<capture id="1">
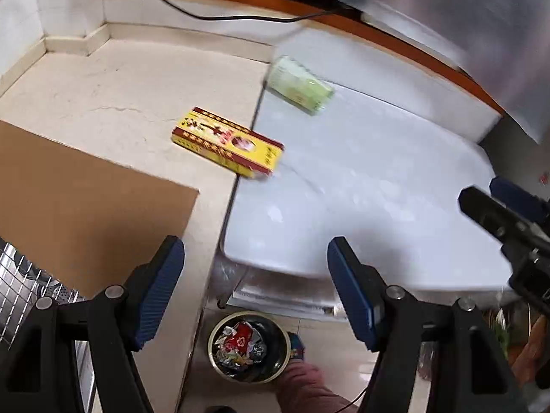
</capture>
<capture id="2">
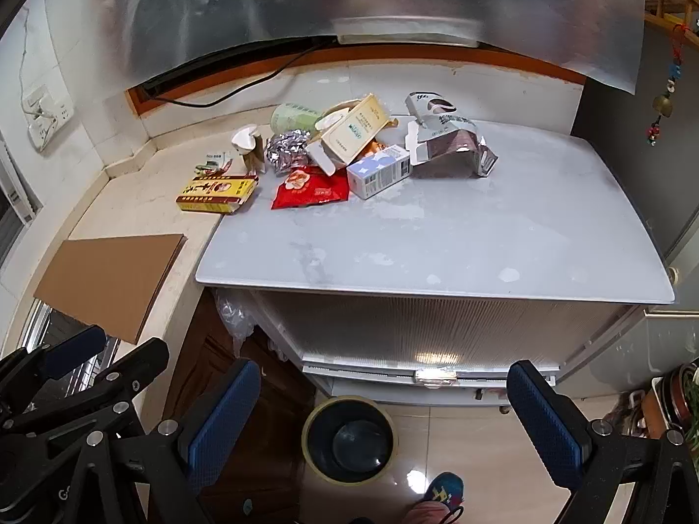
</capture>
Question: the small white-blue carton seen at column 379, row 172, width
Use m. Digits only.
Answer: 0.056

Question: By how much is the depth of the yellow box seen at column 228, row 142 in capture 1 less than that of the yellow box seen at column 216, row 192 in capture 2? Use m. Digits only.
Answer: 0.057

